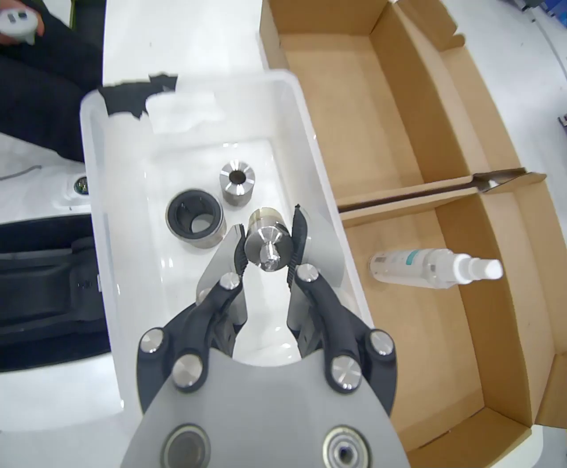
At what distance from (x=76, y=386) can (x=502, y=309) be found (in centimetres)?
73.5

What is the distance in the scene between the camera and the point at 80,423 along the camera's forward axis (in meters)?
0.369

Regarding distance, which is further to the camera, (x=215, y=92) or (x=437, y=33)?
(x=437, y=33)

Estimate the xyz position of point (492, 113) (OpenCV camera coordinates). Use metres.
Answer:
(0.423, -0.217, 0.378)

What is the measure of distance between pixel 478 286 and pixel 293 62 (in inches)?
16.86

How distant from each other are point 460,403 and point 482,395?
0.045 m

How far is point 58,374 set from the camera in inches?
14.80

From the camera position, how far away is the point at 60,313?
18.37 inches

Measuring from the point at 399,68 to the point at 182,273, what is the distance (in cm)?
44.2

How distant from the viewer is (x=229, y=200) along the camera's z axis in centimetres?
25.2

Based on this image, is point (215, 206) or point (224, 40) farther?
point (224, 40)

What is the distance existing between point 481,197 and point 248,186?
294mm

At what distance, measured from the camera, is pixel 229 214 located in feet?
0.884

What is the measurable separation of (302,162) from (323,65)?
230 mm

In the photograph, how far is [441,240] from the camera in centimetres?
30.9

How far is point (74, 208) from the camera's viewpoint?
43.9 centimetres

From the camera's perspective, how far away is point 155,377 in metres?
0.060

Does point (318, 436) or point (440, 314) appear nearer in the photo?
point (318, 436)

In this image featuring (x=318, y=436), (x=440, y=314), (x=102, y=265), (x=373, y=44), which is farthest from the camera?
(x=373, y=44)

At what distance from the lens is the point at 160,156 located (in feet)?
0.877

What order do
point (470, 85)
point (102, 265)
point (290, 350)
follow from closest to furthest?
point (102, 265), point (290, 350), point (470, 85)

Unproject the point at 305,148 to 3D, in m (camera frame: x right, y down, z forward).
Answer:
(0.027, -0.074, 0.208)

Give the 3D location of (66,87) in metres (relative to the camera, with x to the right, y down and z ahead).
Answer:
(-0.436, -0.282, 0.401)
